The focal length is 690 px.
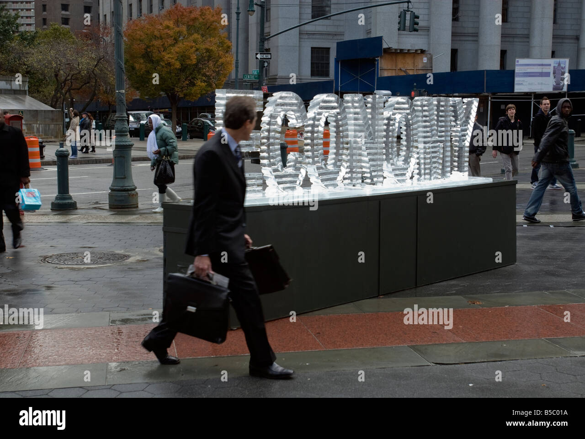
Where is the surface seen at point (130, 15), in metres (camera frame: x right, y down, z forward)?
(-18.17, -22.84, 77.65)

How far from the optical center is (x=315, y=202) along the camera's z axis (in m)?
6.31

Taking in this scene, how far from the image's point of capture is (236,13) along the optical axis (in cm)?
4338

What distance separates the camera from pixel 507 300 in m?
6.95

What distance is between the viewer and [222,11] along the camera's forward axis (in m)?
57.1

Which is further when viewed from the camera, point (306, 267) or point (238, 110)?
point (306, 267)

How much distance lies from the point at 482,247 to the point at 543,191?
3945 millimetres

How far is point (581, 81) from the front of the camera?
41.7 meters

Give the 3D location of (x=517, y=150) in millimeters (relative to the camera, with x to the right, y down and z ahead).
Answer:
(4960, -1519, 15275)

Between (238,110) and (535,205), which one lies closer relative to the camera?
(238,110)

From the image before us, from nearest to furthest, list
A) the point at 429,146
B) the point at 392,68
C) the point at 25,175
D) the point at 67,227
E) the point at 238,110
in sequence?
the point at 238,110 < the point at 429,146 < the point at 25,175 < the point at 67,227 < the point at 392,68

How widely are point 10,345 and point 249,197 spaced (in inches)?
91.0

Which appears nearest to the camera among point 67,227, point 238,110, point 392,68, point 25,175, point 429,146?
point 238,110

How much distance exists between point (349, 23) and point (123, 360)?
5186cm

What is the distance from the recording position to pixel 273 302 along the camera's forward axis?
6078 mm

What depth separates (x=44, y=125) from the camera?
37111 mm

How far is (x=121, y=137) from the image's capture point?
14388mm

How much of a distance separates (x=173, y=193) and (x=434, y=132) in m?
5.75

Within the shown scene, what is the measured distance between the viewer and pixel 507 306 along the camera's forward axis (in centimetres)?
673

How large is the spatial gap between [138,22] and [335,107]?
44.0 metres

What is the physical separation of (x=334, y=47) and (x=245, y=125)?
52219mm

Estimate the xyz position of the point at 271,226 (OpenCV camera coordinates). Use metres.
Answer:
(-0.18, 0.06, 5.93)

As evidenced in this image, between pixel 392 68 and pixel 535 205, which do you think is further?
pixel 392 68
